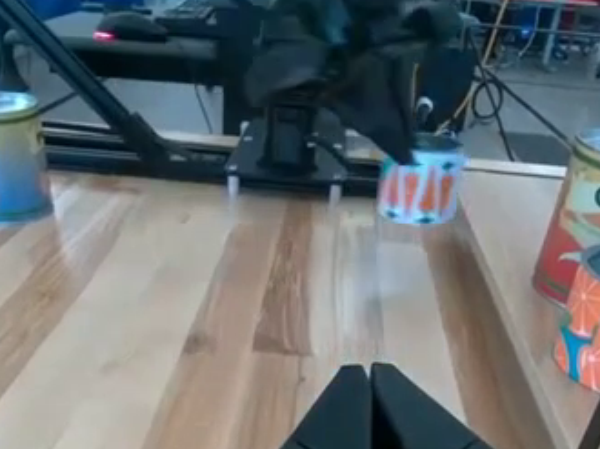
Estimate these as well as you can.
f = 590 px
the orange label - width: 2.4 in
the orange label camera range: 19.1 in
